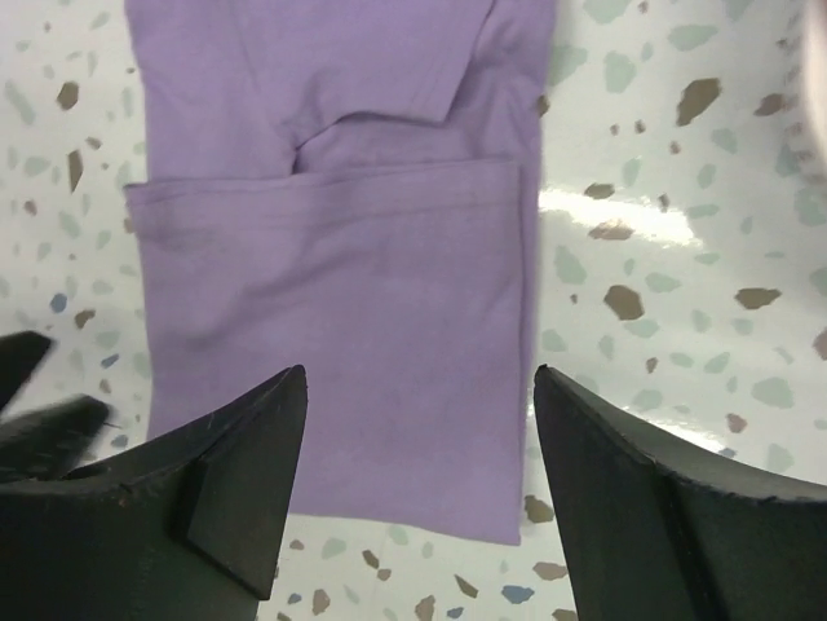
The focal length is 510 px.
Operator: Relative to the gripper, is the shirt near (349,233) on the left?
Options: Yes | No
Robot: Yes
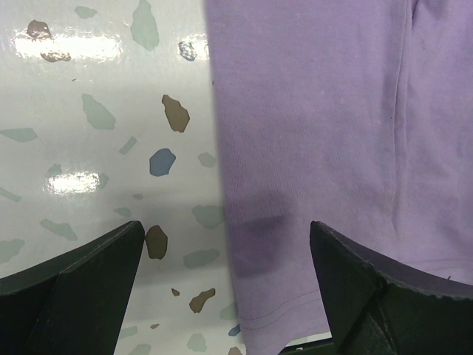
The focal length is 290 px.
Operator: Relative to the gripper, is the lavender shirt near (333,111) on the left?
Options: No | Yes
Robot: No
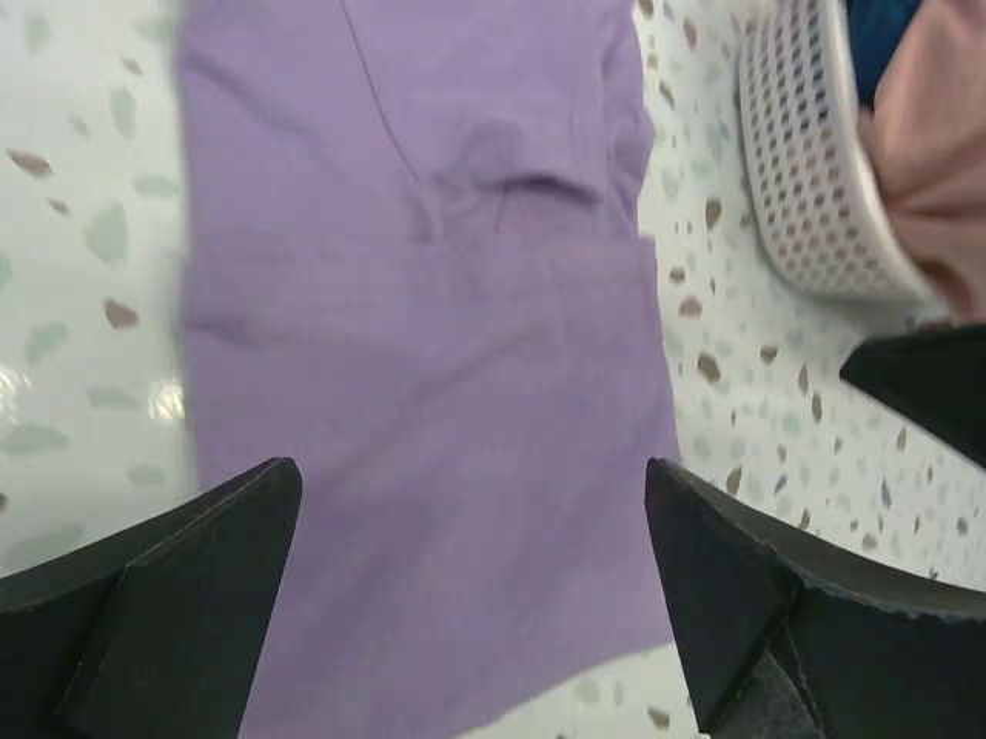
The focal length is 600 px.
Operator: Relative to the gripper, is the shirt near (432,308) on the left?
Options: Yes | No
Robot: Yes
